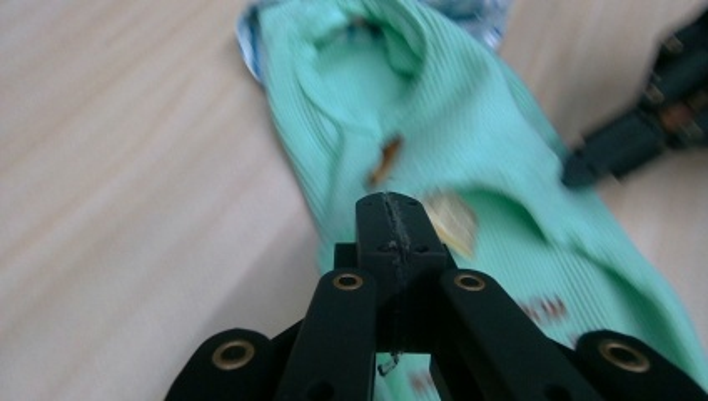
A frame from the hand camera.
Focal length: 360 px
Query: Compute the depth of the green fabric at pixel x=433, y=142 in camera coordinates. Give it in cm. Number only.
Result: 15.8
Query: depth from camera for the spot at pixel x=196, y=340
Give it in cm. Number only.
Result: 13.7
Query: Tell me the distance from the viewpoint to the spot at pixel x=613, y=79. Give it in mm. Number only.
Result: 220
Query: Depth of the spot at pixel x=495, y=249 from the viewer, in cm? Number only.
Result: 16.1
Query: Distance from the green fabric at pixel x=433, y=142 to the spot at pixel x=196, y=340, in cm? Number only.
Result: 12.4
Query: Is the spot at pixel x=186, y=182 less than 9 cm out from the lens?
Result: No
